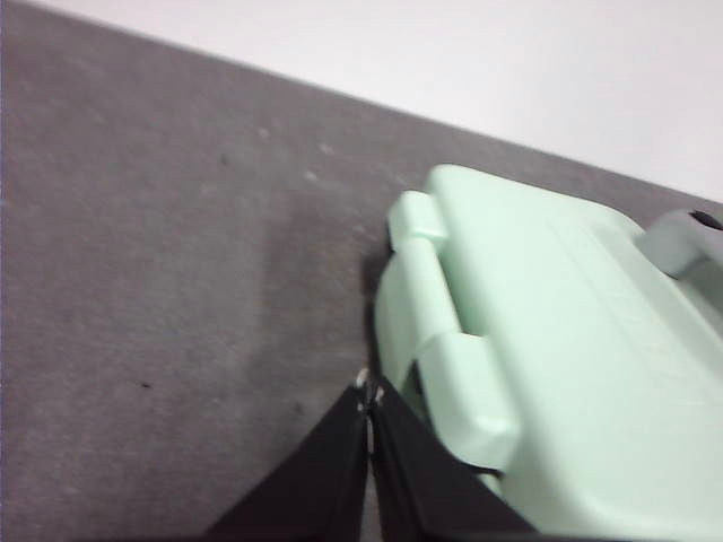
dist point <98, 279> to point <40, 149>, in centimeters? Tell me briefly.
Straight line: 14.8 cm.
dist point <681, 452> to point <68, 271>, in centimeters? Tell me briefly.
Straight line: 30.3 cm.
dist point <366, 400> to point <627, 63>, in centimeters? Tell me briefly.
Straight line: 76.9 cm.
Estimate how far from the lens point <627, 63> is. Give it in centimeters. Answer in a sentence.
Point <627, 63> sits about 71.4 cm away.
Report the depth difference of point <215, 356> with respect to point <681, 452>. Give it in centimeters. Answer in a sentence.
The gap is 8.4 cm.
From this vantage point, how far off is point <68, 271>, in centimeters? Tell me briefly.
Looks like 28.4 cm.
